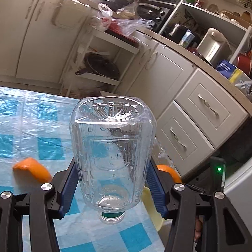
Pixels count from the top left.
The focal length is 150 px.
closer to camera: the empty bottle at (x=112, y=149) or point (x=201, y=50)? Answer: The nearer one is the empty bottle at (x=112, y=149).
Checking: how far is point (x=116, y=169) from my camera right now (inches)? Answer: Close to 3.8 inches.
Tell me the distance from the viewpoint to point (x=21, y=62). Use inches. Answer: Looks like 30.0 inches.
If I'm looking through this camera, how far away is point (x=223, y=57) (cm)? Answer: I'd say 74.6 centimetres.
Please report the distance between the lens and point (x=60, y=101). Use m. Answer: 0.387 metres or so.
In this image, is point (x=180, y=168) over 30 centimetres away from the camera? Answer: Yep
